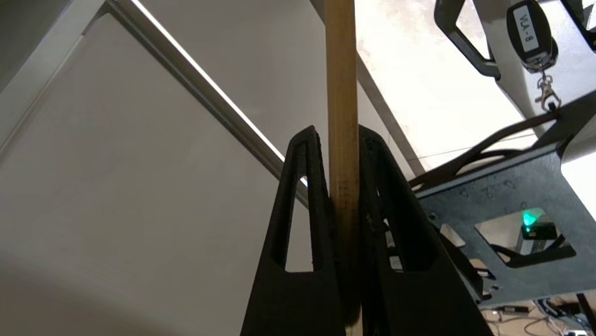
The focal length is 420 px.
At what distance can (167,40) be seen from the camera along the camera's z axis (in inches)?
16.37

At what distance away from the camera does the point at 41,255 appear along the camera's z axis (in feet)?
0.900

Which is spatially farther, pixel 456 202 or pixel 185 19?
pixel 185 19

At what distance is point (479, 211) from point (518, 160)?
0.176 feet

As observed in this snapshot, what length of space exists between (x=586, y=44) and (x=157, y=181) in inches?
20.40

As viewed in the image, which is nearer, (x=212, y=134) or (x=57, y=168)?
(x=57, y=168)

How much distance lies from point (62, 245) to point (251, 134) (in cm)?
24.6

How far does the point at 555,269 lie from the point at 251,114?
0.342m

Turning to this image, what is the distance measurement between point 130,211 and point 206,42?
22.0cm

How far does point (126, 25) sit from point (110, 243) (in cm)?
19.5

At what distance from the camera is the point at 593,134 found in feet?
0.826

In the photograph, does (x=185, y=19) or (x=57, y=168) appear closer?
(x=57, y=168)

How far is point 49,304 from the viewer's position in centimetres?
27.1

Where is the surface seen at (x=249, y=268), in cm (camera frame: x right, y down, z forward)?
(-5.0, 10.2, 43.2)

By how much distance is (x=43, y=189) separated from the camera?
28.5cm

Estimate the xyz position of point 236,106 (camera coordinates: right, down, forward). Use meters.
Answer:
(-0.070, -0.069, 0.480)

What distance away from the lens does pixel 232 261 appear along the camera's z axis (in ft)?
1.357

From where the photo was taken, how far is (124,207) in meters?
0.331

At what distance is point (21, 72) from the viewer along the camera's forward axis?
300 millimetres

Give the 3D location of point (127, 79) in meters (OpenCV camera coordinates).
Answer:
(-0.147, -0.076, 0.364)

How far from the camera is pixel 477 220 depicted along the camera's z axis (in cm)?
32.2
